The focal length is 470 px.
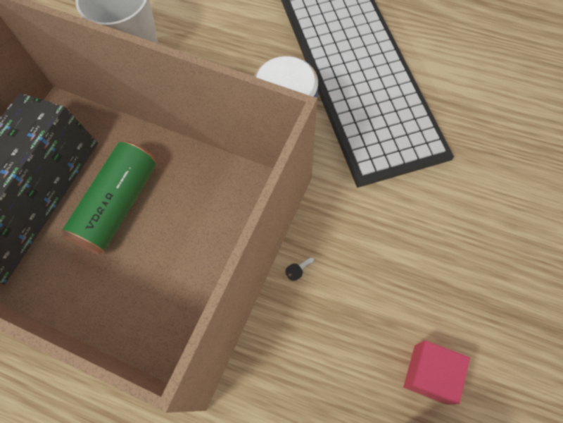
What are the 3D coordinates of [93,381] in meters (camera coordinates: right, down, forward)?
(-0.207, 0.186, 0.517)

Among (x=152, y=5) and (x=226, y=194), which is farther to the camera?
(x=152, y=5)

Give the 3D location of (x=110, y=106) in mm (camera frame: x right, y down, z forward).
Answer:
(-236, -144, 649)

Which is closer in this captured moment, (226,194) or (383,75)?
(226,194)

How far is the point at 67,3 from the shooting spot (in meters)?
0.733

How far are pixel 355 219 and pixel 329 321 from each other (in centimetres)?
13.0

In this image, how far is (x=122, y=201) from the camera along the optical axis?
55.2cm

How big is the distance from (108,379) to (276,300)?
22.9 centimetres

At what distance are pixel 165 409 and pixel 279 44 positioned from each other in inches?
20.69

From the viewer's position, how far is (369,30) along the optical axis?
2.208 feet

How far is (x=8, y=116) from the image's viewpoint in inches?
21.95

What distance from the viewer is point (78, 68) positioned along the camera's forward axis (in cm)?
58.3

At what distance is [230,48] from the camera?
0.689m

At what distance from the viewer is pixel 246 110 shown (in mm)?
506

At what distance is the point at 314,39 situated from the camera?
0.670 meters

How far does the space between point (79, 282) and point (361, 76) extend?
17.62 inches

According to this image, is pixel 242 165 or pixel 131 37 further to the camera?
pixel 242 165
